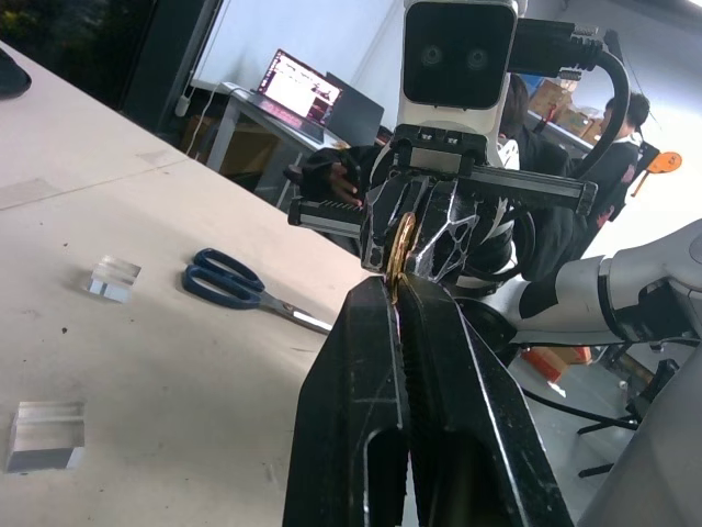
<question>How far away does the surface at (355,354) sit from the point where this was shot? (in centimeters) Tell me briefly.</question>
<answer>The surface at (355,354) sits 7 centimeters from the camera.</answer>
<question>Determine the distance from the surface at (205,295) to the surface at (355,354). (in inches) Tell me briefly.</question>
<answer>Taking depth into account, the surface at (205,295) and the surface at (355,354) are 14 inches apart.</answer>
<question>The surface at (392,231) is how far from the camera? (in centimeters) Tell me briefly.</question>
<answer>The surface at (392,231) sits 13 centimeters from the camera.</answer>
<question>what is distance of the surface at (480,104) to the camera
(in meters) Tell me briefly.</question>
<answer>The distance from the camera to the surface at (480,104) is 0.16 meters.</answer>
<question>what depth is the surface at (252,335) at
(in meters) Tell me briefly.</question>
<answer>The surface at (252,335) has a depth from the camera of 0.38 meters.</answer>
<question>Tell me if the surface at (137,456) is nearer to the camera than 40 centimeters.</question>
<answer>yes</answer>
